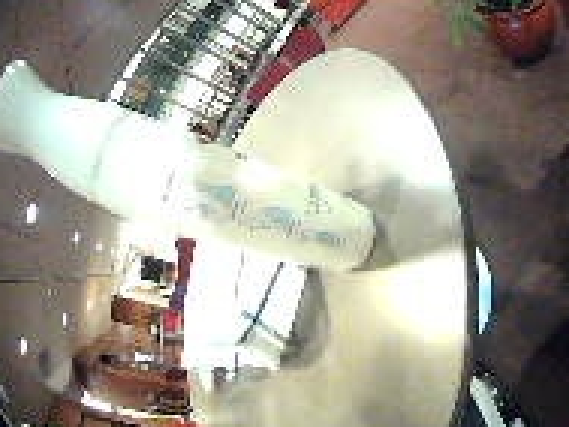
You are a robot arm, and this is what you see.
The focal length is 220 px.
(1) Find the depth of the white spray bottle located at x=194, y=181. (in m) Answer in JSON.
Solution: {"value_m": 0.101}
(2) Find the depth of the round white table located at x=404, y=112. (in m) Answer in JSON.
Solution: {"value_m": 0.137}
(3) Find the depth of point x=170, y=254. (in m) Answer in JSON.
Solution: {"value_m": 5.420}
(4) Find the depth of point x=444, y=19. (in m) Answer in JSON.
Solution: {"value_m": 0.986}
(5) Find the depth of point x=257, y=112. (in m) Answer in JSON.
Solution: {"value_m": 0.626}
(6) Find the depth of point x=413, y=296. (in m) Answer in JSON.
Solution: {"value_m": 0.099}
